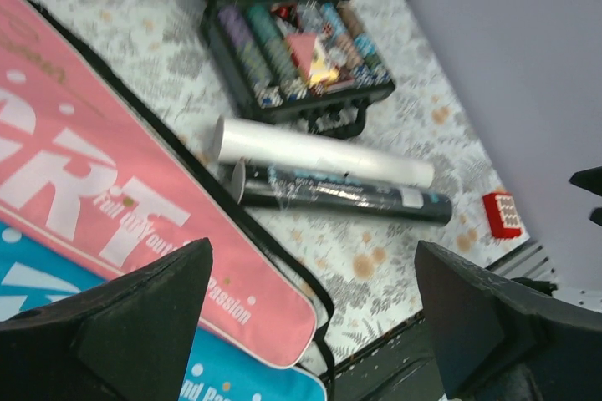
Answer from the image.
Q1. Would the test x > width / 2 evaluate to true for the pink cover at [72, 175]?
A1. no

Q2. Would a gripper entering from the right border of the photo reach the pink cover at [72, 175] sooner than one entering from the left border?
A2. no

